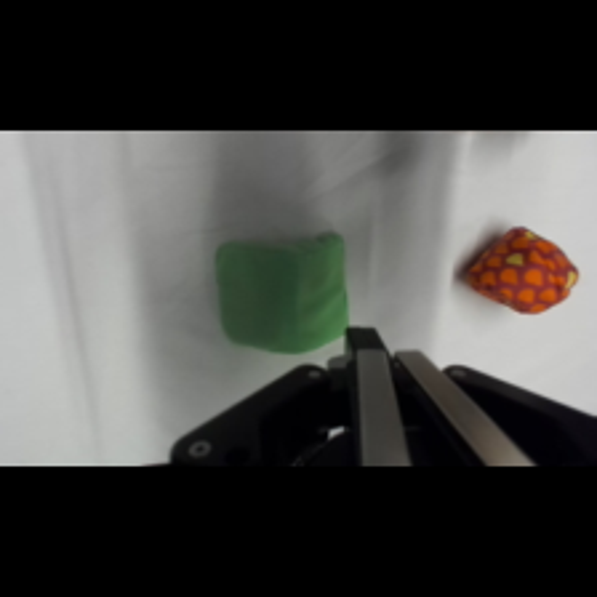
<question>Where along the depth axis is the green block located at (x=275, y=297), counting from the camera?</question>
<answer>That's 22.5 centimetres.</answer>
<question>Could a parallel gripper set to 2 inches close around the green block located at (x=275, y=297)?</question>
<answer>no</answer>
